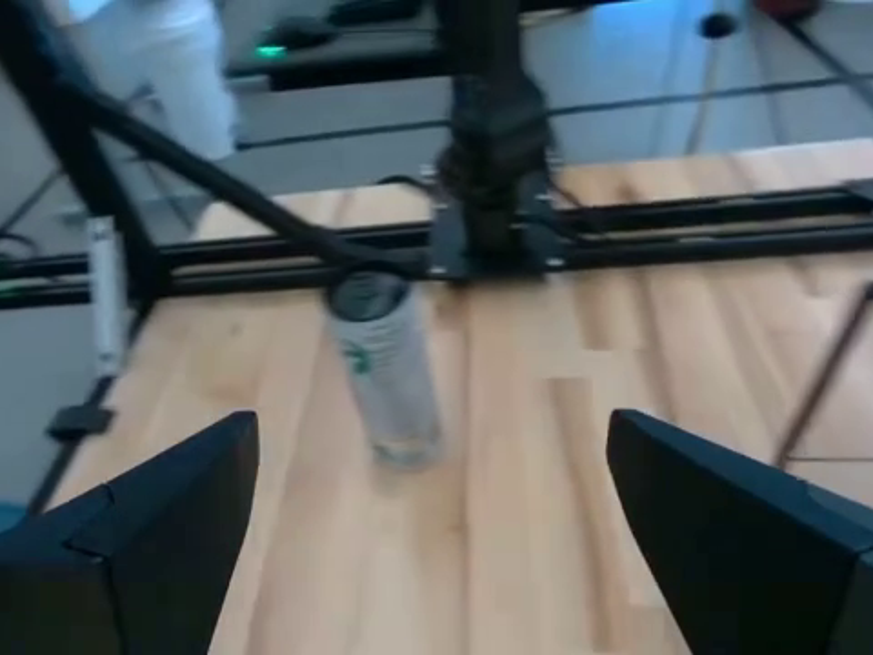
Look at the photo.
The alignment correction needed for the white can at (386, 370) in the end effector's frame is 0.01 m left and 0.09 m down.
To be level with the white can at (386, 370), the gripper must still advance 0.23 m.
